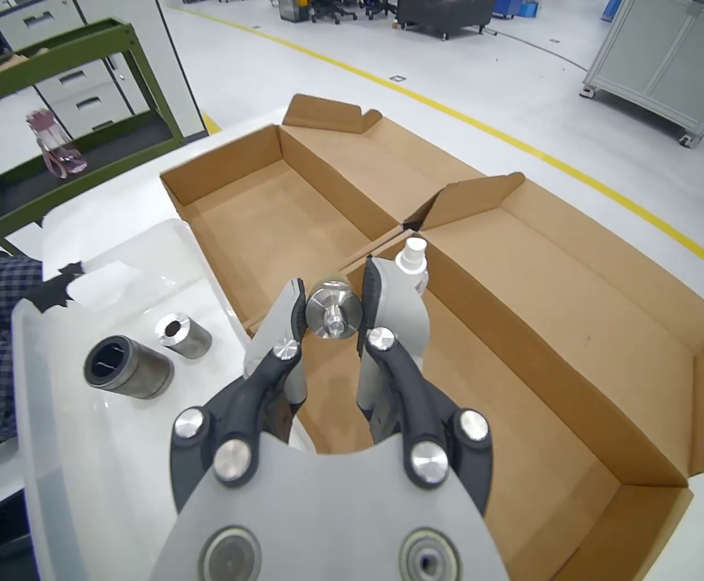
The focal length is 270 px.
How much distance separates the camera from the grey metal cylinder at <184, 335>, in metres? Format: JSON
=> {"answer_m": 0.276}
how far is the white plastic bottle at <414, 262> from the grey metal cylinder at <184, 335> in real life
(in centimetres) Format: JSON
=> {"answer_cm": 24.2}
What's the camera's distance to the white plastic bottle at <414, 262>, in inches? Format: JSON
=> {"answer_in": 8.2}
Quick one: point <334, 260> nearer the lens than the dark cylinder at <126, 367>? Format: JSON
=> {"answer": false}
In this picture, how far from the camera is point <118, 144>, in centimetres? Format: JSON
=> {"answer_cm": 95.1}
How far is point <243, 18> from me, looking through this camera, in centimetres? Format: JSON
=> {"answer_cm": 359.5}
